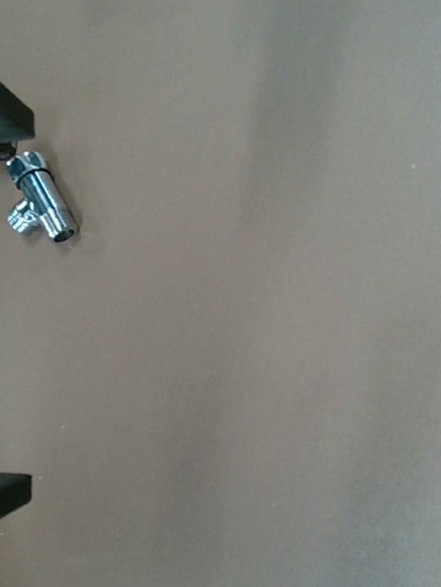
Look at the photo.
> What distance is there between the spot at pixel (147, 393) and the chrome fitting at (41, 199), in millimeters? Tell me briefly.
My estimate is 140 mm.
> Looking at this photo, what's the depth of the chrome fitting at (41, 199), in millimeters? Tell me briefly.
Approximately 360 mm.
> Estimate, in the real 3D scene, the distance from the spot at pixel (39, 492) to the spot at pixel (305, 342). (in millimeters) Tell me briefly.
About 217 mm apart.
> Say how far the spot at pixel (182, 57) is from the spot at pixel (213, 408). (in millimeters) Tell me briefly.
About 208 mm.
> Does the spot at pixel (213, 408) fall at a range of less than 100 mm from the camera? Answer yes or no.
no
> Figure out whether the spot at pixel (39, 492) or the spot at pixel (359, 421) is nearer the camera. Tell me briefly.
The spot at pixel (359, 421) is the nearer one.
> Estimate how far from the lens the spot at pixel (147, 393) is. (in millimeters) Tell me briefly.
That's 347 mm.
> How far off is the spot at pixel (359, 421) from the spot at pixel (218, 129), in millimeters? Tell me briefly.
Around 182 mm, point to point.
